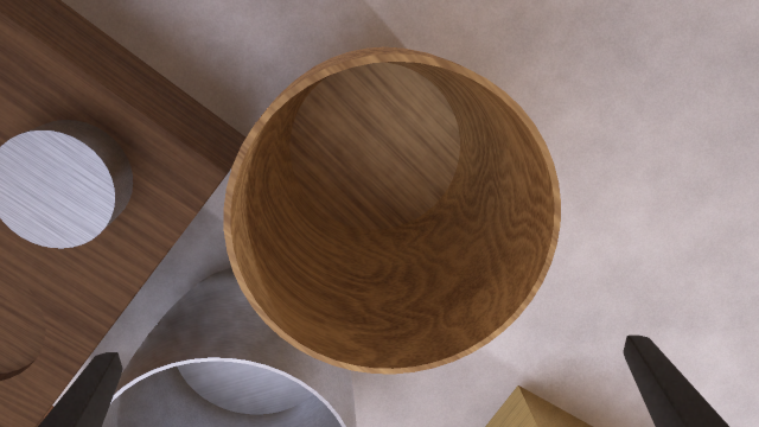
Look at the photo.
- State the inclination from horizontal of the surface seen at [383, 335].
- Approximately 89°.
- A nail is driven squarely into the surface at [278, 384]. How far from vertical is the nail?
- Approximately 0°.
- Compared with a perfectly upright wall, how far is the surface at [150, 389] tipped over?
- Approximately 6°.
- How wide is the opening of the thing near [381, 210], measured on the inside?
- Approximately 3 inches.
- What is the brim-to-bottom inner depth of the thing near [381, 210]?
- Approximately 4 inches.
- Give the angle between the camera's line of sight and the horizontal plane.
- Approximately 71°.
